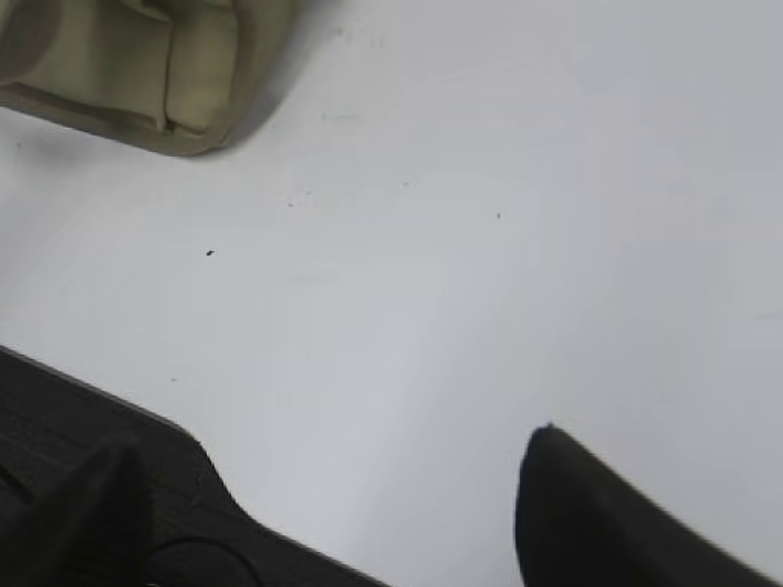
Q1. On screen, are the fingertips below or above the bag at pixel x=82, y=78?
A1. below

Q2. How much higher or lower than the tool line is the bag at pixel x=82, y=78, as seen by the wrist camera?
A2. 3.7 cm up

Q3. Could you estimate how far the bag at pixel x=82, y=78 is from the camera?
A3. approximately 36.2 cm

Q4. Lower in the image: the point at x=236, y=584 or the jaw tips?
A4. the point at x=236, y=584

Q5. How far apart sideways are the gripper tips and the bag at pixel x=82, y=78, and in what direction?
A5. 11.6 cm left

